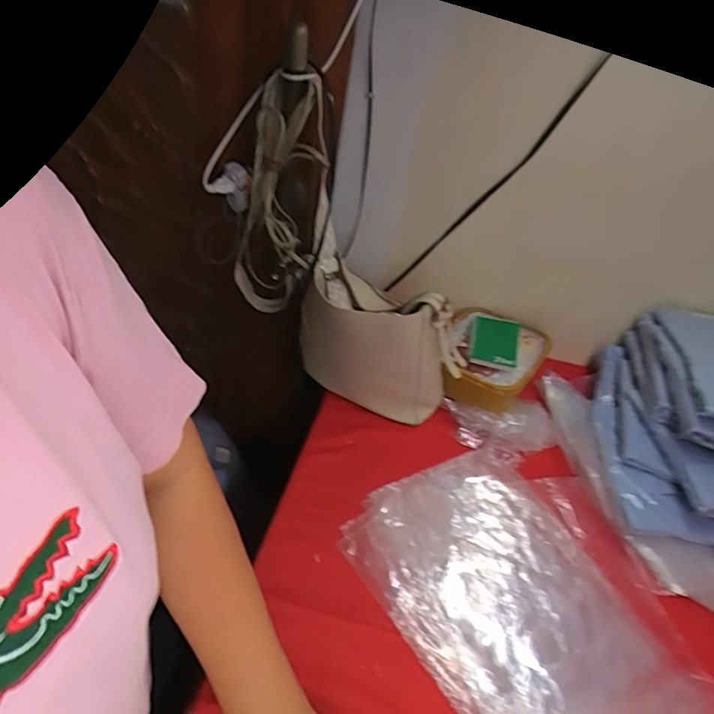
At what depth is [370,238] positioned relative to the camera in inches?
48.15

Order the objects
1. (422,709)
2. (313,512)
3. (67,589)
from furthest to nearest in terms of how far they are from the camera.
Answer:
(313,512)
(422,709)
(67,589)

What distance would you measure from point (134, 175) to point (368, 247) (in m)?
0.620

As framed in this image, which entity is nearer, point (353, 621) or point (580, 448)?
point (353, 621)

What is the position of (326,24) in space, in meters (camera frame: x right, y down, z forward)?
(-0.036, -0.395, 0.574)

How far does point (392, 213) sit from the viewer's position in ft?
3.542

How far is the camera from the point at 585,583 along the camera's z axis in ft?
2.005

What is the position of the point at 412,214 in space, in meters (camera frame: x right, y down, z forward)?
(0.116, -0.300, 1.016)

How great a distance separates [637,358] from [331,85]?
0.649 metres

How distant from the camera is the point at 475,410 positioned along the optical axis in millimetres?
759

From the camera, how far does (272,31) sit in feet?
1.874

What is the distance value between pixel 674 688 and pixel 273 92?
0.834 m

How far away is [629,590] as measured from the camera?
0.619 metres

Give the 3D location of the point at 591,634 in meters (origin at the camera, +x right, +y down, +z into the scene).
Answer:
(0.275, 0.326, 0.566)

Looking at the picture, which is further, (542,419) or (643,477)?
(542,419)

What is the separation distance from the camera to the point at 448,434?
2.488ft

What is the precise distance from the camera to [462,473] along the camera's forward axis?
27.95 inches

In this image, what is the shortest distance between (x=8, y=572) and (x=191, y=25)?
671 mm

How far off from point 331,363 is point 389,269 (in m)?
0.566

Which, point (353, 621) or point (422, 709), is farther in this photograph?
point (353, 621)

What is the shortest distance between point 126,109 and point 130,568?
702 mm

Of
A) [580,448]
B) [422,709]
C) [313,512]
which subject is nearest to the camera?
[422,709]

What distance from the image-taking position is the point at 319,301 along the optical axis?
679mm
